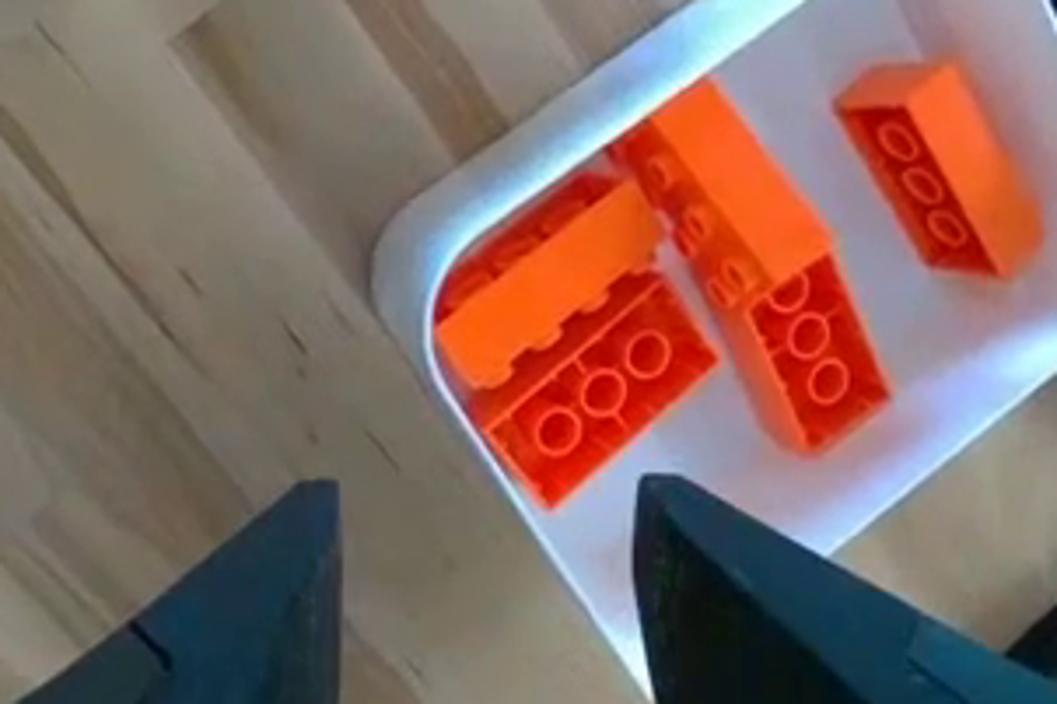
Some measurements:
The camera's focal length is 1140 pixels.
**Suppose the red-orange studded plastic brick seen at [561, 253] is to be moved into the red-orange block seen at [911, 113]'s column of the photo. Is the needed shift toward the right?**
yes

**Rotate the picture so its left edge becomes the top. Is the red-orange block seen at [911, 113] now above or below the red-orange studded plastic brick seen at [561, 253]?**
below

